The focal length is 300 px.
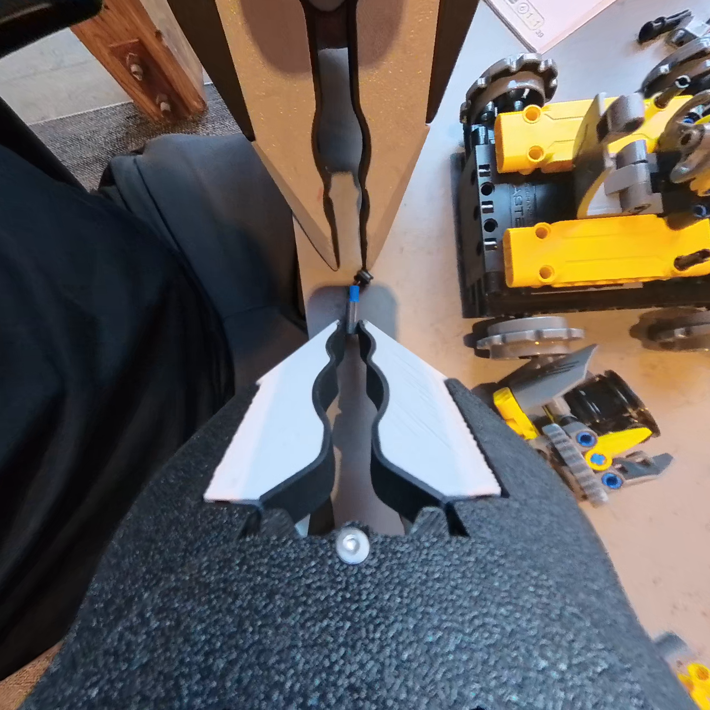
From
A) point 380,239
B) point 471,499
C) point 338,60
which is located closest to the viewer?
point 471,499

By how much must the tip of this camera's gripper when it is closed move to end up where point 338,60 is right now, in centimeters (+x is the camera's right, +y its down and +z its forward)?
(-0.9, -15.2, 1.5)

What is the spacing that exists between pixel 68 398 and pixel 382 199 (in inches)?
6.90

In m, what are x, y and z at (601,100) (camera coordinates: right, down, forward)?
(0.073, -0.075, 0.088)

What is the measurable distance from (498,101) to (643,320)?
0.411ft

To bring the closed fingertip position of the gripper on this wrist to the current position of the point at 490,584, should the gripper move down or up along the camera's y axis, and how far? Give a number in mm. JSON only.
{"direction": "down", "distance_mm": 50}

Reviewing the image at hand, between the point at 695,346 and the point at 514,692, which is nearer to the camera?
the point at 514,692

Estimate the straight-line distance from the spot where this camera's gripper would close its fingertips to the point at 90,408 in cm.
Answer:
14.2

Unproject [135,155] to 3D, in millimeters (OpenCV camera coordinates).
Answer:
(-252, -229, 342)

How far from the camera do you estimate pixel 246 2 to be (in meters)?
0.085

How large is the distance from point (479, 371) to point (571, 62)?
0.567ft

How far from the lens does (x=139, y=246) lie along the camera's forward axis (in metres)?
0.218

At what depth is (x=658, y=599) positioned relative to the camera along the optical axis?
0.139 metres

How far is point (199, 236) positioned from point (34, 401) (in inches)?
7.71

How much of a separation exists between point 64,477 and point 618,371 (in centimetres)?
27.4

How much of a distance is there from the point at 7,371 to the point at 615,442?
0.245 m

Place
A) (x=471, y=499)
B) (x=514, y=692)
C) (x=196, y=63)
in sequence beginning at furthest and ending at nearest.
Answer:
(x=196, y=63) > (x=471, y=499) > (x=514, y=692)

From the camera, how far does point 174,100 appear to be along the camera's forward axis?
849mm

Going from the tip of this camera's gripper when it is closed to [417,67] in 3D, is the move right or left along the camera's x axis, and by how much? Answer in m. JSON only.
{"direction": "right", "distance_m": 0.021}

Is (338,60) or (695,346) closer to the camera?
(695,346)

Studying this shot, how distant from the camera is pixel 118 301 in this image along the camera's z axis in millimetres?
179

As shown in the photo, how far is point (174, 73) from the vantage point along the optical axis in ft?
2.573

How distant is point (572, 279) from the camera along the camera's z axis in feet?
0.372

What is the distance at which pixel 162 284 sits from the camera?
215mm

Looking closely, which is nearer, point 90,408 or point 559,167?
point 559,167

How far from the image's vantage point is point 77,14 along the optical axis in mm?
224

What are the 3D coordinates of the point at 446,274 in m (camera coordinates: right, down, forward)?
(0.048, -0.042, 0.156)
